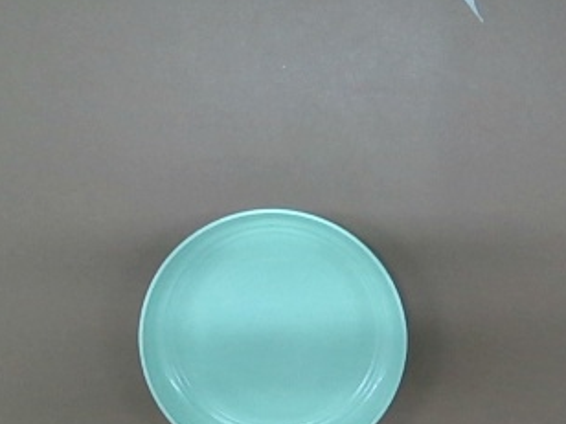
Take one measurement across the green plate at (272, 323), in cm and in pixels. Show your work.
Real size ≈ 19.7 cm
Edge pixels: (140, 339), (405, 339)
Apparent size = 405 − 140 = 265 px
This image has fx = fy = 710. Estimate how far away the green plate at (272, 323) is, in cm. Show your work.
Depth = focal length × real size / apparent size = 710 × 19.7 / 265 = 52.8 cm
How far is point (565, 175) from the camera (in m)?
0.54
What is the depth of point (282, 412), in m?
0.55
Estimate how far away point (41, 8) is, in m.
0.53
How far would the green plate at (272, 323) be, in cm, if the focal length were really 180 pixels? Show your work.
Depth = focal length × real size / apparent size = 180 × 19.7 / 265 = 13.4 cm
